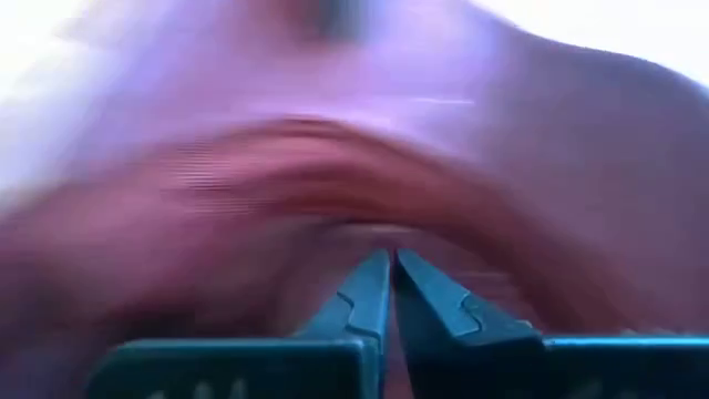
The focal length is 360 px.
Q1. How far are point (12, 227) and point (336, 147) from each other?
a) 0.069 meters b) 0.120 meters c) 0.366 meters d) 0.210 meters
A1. b

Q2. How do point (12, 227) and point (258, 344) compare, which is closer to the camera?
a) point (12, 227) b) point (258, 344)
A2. b

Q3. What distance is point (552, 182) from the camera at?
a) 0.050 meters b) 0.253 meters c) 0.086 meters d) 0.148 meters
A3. d

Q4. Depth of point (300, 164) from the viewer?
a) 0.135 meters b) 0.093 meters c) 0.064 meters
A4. a

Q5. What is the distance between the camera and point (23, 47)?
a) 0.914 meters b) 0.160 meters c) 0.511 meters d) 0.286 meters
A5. b

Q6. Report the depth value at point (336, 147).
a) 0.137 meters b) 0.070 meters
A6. a

